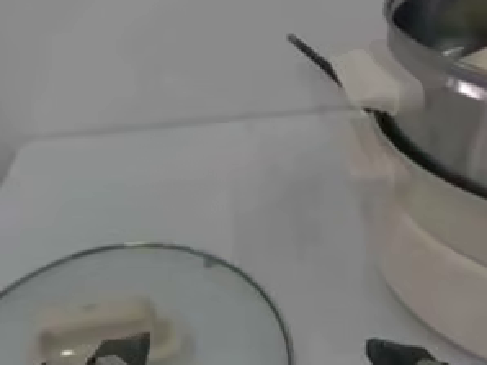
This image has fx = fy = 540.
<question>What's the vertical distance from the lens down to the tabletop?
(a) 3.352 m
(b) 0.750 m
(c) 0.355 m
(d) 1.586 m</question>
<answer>(c)</answer>
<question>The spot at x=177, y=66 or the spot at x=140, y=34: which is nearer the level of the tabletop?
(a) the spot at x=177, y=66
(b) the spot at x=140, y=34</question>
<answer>(a)</answer>
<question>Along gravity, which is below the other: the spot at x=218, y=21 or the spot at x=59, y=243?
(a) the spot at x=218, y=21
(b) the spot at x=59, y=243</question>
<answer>(b)</answer>
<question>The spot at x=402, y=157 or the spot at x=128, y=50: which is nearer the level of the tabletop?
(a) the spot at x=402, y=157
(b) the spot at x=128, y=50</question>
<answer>(b)</answer>
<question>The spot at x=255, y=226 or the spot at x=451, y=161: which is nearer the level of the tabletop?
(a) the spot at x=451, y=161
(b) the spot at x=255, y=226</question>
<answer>(b)</answer>
